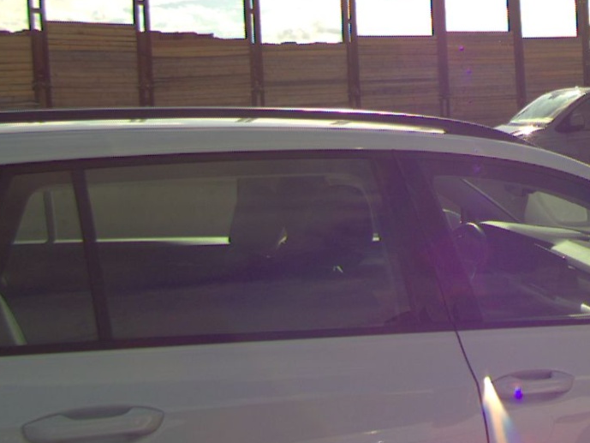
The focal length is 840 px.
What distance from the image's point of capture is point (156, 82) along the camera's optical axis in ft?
78.0

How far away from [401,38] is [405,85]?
1417 mm

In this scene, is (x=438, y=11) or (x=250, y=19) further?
(x=438, y=11)

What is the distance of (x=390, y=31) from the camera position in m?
26.1

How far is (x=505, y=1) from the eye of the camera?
27.7m

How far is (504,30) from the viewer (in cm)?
2761

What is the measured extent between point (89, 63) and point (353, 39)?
24.7 ft

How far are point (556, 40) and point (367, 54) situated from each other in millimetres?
7511

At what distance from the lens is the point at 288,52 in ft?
82.1

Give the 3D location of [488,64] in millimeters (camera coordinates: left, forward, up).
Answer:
(-6446, 27551, 5017)

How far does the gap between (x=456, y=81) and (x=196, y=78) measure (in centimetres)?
844

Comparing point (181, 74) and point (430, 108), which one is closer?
point (181, 74)

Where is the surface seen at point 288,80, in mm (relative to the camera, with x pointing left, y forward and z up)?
(191, 25099, 3979)

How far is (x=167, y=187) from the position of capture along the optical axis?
78.4 inches

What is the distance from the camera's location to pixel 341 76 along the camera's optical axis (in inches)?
1008

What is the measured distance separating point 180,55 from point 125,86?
165cm

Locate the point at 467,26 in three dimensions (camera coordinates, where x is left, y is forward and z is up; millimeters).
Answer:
(-5662, 27110, 6172)

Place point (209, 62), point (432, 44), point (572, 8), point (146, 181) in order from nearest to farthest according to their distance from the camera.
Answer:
point (146, 181) → point (209, 62) → point (432, 44) → point (572, 8)

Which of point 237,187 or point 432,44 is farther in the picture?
point 432,44

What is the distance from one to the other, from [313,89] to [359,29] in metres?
2.33

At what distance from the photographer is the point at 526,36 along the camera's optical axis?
27955 millimetres

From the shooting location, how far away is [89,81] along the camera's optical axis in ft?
76.2

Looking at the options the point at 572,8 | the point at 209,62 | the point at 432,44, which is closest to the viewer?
the point at 209,62
